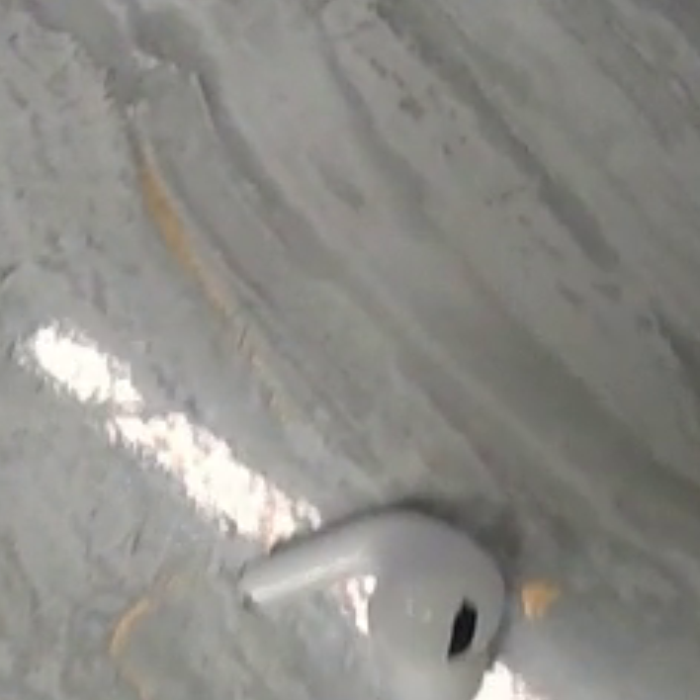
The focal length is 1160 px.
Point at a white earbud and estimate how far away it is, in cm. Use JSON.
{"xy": [437, 606], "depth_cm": 12.3}
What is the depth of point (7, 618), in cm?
16.2
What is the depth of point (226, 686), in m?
0.150
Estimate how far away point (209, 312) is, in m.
0.144
